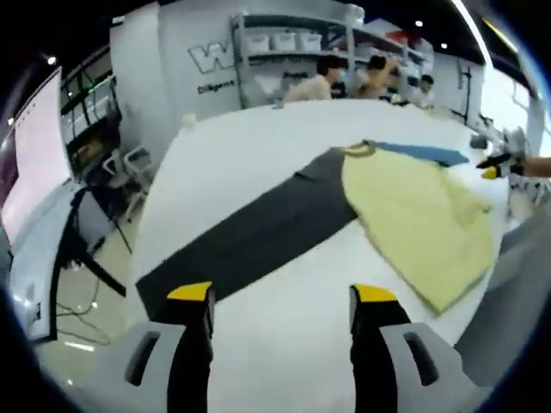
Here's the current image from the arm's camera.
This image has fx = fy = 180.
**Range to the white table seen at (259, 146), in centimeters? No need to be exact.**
It's about 47cm away.

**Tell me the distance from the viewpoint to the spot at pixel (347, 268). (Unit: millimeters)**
196mm from the camera.

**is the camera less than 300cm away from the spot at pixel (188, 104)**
yes

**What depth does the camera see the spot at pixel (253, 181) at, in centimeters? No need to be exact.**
Approximately 34cm.

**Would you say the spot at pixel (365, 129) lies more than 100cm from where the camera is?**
no

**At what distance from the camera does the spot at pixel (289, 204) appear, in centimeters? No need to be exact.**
It's roughly 29cm from the lens.

